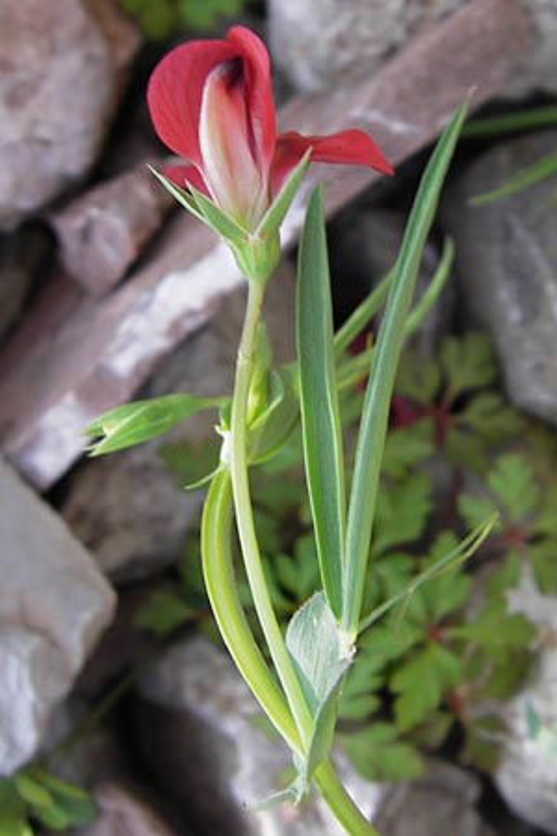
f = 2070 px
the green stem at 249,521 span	0.041 meters
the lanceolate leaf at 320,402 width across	0.003 meters
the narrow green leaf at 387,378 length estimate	0.047 meters
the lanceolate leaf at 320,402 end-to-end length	0.037 meters
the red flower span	0.022 meters
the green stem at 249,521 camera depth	0.178 meters
